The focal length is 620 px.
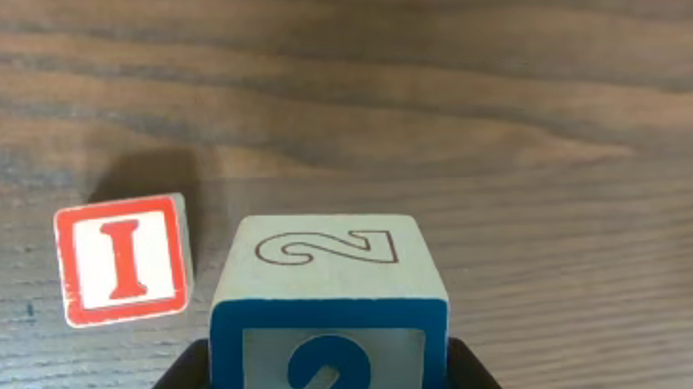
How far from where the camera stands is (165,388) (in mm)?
77

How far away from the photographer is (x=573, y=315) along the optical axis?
211mm

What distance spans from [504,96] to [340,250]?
132 mm

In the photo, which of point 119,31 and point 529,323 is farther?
point 529,323

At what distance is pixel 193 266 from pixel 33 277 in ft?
0.152

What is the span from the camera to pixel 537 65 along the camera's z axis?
0.207 meters

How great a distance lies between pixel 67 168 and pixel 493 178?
0.436 ft

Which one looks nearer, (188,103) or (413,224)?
(413,224)

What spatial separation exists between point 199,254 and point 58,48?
0.075m

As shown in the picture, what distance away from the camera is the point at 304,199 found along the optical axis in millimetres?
193

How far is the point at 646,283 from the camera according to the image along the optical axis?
0.216 meters

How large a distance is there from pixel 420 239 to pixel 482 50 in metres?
0.125

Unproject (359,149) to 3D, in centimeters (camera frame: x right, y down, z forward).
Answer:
(0.4, -1.4, 19.6)

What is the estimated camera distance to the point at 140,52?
0.183 metres

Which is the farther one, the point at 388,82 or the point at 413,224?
the point at 388,82

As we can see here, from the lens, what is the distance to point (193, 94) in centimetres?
18.6

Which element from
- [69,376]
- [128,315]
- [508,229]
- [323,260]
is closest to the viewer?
[323,260]

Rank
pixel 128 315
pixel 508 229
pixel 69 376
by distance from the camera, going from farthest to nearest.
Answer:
pixel 508 229 → pixel 69 376 → pixel 128 315

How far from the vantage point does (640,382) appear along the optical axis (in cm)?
21.6

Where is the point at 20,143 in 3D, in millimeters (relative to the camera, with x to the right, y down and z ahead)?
(-96, -15, 177)

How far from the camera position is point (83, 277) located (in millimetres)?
153

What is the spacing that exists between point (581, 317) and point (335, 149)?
0.100 metres

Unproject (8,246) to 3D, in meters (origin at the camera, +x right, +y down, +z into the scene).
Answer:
(-0.099, 0.015, 0.178)
